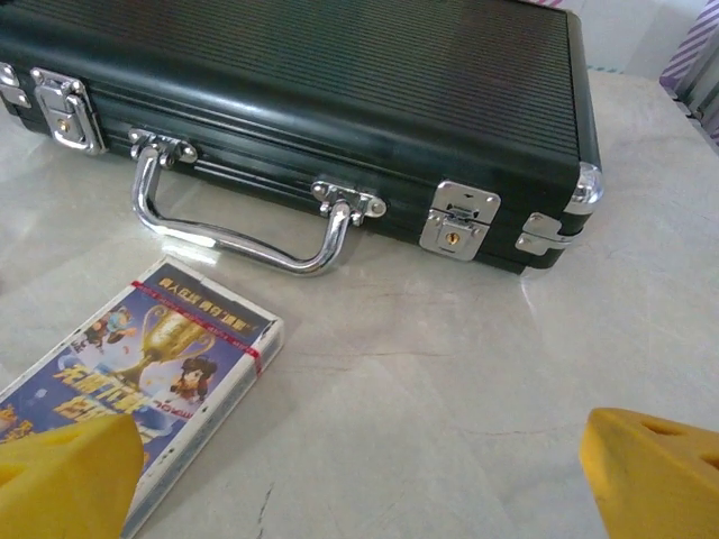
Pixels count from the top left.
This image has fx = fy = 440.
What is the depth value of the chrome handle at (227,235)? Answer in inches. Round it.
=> Measured from the camera, the chrome handle at (227,235) is 8 inches away.
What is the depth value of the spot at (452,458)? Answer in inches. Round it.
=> Measured from the camera, the spot at (452,458) is 6 inches away.
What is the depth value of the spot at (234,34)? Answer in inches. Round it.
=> Measured from the camera, the spot at (234,34) is 8 inches away.
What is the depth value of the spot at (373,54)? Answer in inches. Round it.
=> Measured from the camera, the spot at (373,54) is 8 inches away.
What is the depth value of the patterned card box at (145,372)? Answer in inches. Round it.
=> Measured from the camera, the patterned card box at (145,372) is 6 inches away.
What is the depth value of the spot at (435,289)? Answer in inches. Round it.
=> Measured from the camera, the spot at (435,289) is 8 inches away.
